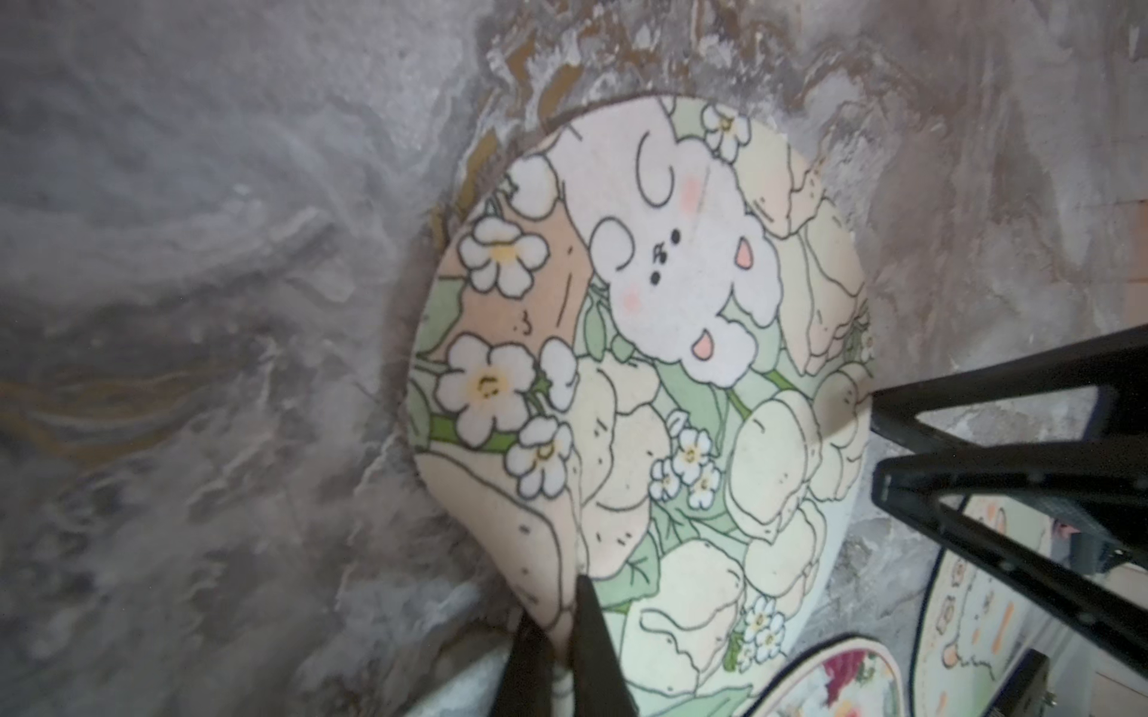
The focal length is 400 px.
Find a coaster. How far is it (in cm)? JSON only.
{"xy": [640, 386], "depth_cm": 10.2}
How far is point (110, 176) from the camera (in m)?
0.06
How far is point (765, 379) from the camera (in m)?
0.12
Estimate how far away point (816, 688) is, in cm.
16.1
